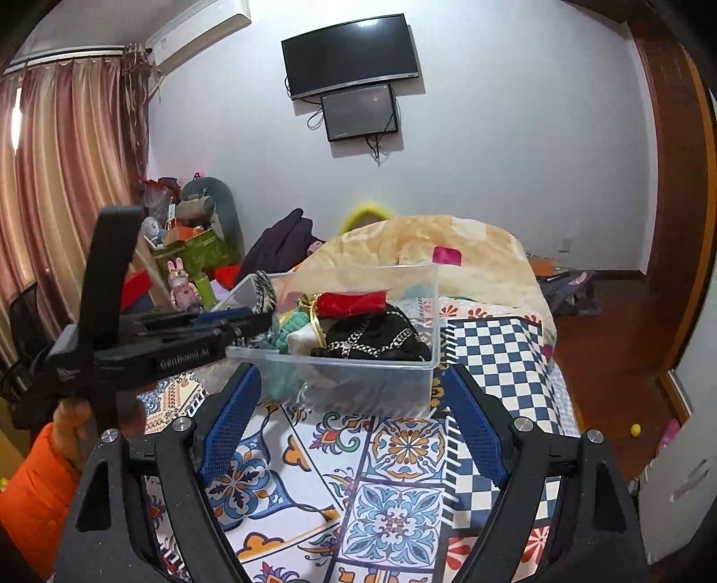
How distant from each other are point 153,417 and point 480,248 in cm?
85.0

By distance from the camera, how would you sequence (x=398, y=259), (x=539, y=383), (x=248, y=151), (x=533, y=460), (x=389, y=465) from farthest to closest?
(x=248, y=151)
(x=398, y=259)
(x=539, y=383)
(x=389, y=465)
(x=533, y=460)

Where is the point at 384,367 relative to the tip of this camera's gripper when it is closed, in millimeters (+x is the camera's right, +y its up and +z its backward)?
(23, -13, -59)

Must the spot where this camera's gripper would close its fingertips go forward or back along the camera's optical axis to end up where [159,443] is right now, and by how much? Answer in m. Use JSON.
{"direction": "back", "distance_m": 0.070}

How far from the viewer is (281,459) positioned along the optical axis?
0.675 feet

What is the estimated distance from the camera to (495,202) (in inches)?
54.46

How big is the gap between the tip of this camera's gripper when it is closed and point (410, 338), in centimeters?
9.7

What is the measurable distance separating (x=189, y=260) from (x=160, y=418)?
1482 millimetres

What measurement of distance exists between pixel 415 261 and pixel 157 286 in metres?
1.69

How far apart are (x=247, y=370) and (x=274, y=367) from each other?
0.12 metres

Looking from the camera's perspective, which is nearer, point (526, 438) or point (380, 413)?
point (526, 438)

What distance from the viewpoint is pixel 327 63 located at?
1117 mm

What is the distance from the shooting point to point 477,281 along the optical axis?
630 mm

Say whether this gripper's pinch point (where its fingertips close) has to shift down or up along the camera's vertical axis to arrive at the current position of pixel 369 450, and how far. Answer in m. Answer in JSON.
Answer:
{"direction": "down", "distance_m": 0.089}

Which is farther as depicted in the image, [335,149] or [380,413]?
[335,149]

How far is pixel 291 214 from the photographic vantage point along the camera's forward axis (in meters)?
1.12

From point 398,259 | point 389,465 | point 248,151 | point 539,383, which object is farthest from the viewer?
point 248,151

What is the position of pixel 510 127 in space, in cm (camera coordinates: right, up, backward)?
(89.1, 94.7, -113.3)

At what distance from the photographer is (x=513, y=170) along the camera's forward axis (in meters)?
1.26

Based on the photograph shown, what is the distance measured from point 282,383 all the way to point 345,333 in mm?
73

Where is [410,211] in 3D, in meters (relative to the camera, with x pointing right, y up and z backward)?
(0.350, 0.503, -1.545)

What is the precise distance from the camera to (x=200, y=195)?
5.269 ft

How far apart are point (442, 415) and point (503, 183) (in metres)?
1.55

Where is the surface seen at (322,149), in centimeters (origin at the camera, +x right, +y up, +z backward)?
(-16.4, 86.9, -146.1)

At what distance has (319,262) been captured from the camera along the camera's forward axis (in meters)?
0.89

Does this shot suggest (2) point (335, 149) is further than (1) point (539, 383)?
Yes

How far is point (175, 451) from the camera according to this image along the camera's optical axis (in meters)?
0.06
